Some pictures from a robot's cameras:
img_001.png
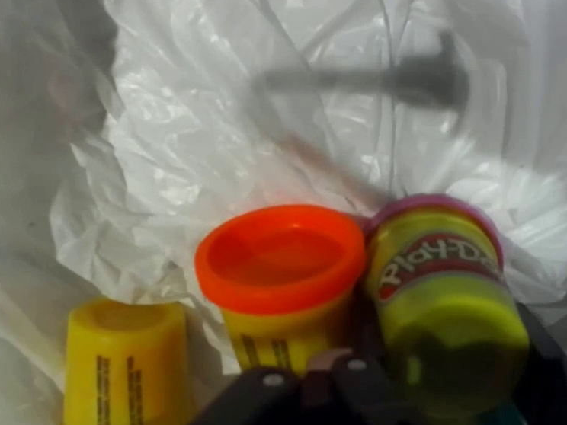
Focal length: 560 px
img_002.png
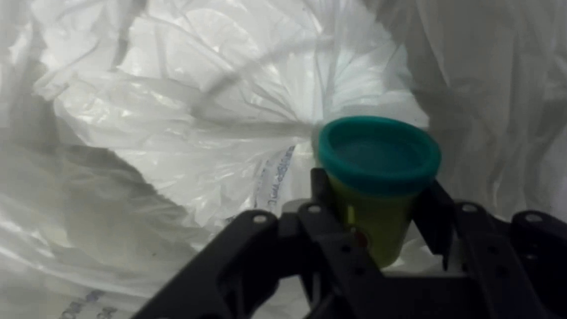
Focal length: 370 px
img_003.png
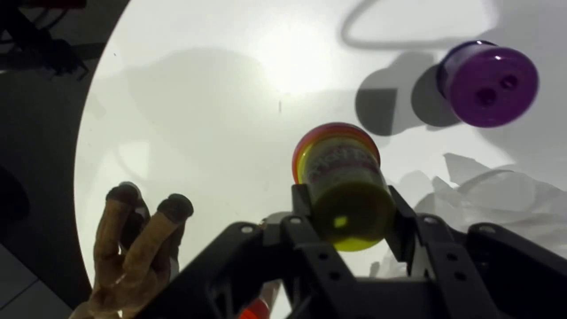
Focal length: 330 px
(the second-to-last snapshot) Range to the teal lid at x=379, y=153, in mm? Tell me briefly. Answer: About 156 millimeters from the camera.
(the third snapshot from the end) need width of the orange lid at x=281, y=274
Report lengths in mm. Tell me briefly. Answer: The orange lid at x=281, y=274: about 49 millimeters.
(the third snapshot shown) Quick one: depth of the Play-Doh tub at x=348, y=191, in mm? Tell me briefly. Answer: 144 millimeters.
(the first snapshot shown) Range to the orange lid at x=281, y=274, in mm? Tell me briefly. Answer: That's 163 millimeters.
